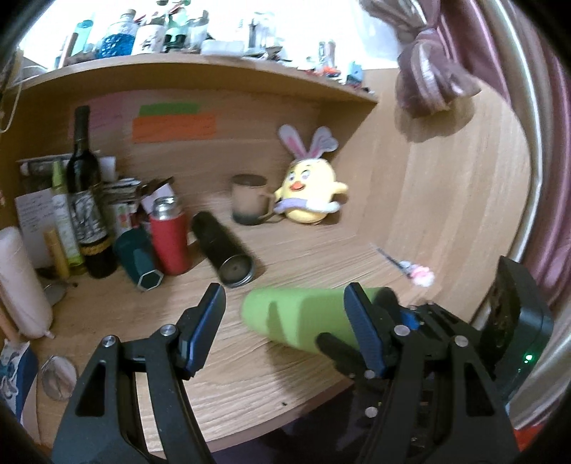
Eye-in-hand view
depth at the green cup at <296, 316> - 173 mm
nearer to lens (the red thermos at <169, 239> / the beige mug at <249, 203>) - the red thermos
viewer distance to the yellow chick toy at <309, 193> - 539 mm
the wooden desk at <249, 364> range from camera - 218 mm
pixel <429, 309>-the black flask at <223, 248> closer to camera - pixel <429, 309>
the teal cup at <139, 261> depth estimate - 280 mm
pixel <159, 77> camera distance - 274 mm
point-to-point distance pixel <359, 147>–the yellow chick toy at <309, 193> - 183 mm
